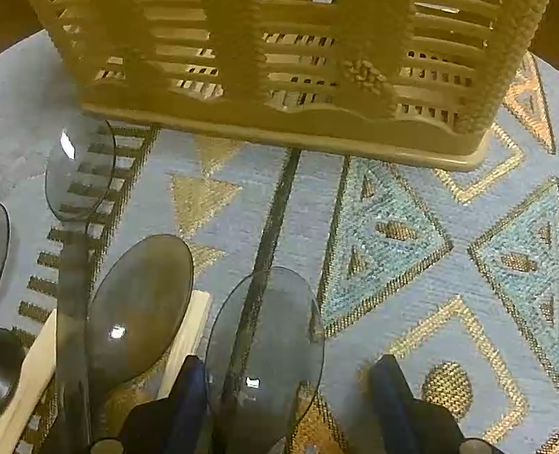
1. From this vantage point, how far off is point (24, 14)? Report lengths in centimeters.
approximately 36.9 centimeters
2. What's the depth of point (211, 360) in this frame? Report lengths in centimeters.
approximately 12.8 centimeters
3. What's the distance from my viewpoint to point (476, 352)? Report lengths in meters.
approximately 0.123 meters
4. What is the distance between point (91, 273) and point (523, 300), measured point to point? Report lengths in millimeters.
approximately 154 millimeters
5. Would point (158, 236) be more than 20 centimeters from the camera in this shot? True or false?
false
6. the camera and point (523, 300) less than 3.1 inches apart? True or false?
false
